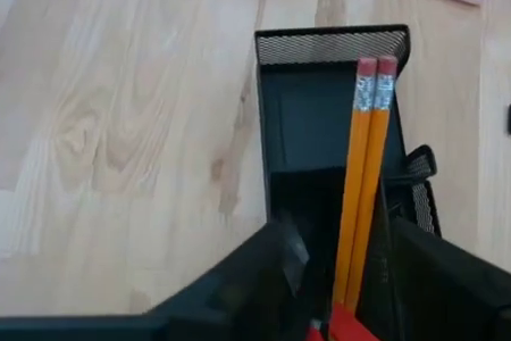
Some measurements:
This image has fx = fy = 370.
If the hand sits mid-frame, which side of it, left or right, has less room to spare because of the orange pencil at (380, 113)? Format: JSON

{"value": "right"}

To slide the orange pencil at (380, 113) toward the centre of the photo, which side of it should I push, left or right? Format: JSON

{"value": "right"}

